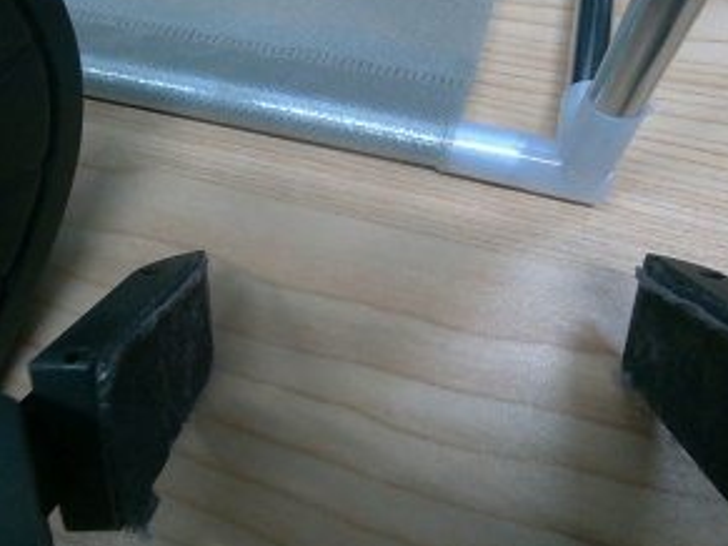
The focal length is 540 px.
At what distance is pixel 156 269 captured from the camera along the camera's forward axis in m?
0.087

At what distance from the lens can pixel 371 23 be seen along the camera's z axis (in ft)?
0.485

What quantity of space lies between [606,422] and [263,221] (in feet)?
0.266

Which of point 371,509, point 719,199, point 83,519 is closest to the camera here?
point 83,519

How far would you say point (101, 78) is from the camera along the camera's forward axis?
0.458ft

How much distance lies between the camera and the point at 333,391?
10.4cm

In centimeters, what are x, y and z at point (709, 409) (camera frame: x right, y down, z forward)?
(4.8, 1.9, 7.5)

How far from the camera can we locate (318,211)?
122 millimetres

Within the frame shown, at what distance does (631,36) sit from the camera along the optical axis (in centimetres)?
9.6

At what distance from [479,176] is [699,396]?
0.213 feet

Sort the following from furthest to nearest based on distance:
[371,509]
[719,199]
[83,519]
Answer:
[719,199] → [371,509] → [83,519]

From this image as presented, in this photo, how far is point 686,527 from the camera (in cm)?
9.4

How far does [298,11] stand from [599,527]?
143mm

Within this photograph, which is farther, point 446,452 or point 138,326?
point 446,452

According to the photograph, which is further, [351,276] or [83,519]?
[351,276]

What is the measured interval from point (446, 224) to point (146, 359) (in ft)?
0.236

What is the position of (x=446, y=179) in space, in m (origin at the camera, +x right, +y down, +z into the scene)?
(0.019, -0.022, 0.126)

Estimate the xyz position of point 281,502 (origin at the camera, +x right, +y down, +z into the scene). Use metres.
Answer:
(-0.015, 0.040, 0.096)

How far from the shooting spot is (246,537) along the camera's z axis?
0.093 m

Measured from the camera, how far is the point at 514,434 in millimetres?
101

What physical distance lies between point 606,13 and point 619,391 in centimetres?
10.0

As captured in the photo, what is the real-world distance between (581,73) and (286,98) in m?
0.074

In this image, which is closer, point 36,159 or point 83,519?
point 83,519
